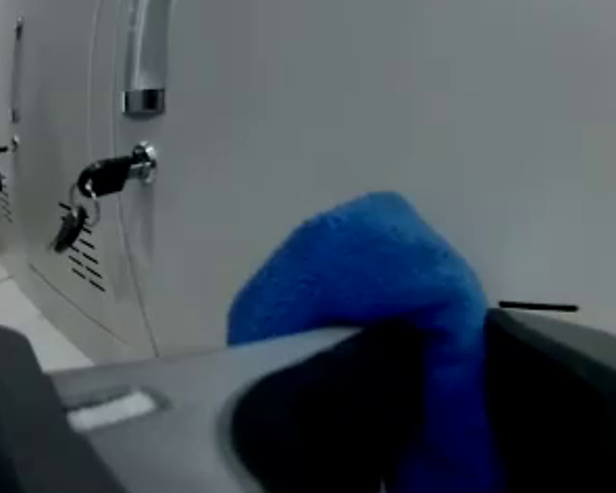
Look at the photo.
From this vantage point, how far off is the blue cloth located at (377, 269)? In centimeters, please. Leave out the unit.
8.8
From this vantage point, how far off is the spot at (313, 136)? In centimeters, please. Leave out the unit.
11.4
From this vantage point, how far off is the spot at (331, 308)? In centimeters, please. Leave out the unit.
9.4
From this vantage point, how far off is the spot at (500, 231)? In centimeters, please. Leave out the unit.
9.0
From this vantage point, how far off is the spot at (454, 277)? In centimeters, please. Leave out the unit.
8.5
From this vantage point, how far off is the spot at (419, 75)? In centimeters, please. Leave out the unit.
8.5
